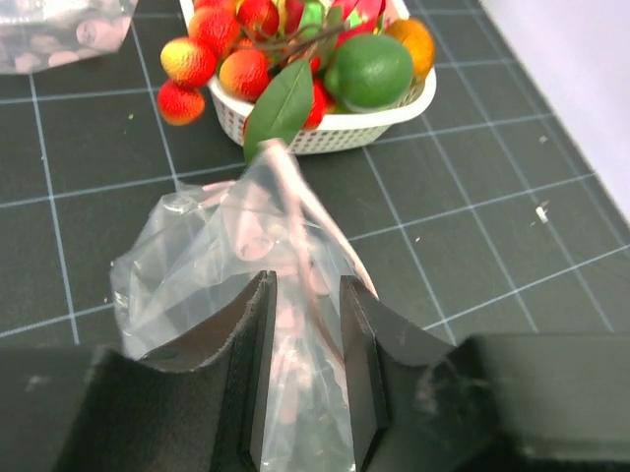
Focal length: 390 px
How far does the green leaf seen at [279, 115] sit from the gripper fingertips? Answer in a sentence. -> The separation between the fingertips and the green leaf seen at [279, 115] measures 174 millimeters.
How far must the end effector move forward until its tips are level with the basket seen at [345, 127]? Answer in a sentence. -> The forward offset of the basket from the gripper's fingertips along the gripper's axis is 211 millimeters.
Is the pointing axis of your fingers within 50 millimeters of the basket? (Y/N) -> N
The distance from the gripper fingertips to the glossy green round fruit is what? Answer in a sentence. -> Measured at the fingertips, my distance to the glossy green round fruit is 227 millimeters.
